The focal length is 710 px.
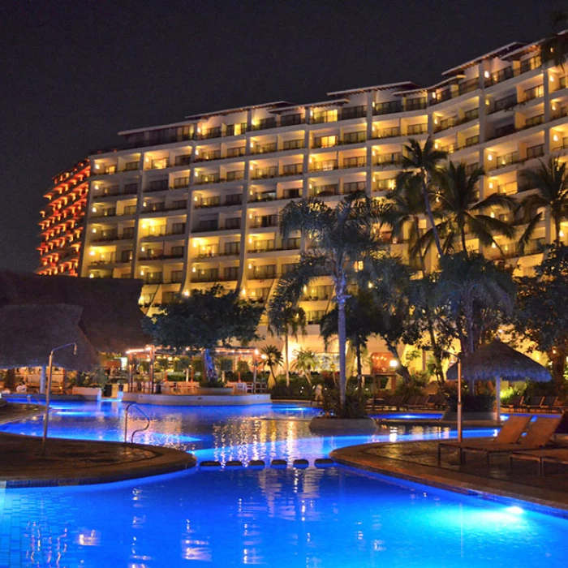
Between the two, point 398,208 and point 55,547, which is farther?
point 398,208

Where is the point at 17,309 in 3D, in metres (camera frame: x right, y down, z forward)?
(-15.14, 1.45, 40.56)

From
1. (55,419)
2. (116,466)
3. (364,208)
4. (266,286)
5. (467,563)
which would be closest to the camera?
(467,563)

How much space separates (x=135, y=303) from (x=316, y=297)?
16576mm

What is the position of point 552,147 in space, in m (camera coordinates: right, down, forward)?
(20.15, -10.24, 53.47)

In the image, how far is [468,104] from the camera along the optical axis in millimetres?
61375

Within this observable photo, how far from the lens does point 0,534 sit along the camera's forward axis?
26.0 ft

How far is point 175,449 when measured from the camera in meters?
14.3

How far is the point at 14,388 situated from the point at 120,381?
785 centimetres

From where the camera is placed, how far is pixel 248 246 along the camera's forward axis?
7019cm

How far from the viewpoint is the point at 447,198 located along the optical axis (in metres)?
39.4

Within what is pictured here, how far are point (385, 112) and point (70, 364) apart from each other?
39.6 meters

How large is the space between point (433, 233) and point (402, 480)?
2852 centimetres

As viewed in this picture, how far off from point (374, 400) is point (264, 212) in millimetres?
39920

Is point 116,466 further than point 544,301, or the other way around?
point 544,301

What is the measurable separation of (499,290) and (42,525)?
72.1 ft

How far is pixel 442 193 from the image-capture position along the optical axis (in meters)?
39.7

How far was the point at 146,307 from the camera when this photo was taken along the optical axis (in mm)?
73312

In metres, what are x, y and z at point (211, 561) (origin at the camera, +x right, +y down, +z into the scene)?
(-0.73, 2.79, 7.16)

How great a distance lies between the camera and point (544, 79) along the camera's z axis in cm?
5497

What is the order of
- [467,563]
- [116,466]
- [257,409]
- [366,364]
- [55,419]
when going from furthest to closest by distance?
[366,364] > [257,409] > [55,419] > [116,466] > [467,563]

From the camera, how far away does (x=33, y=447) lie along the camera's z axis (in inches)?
579

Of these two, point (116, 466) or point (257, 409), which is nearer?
point (116, 466)
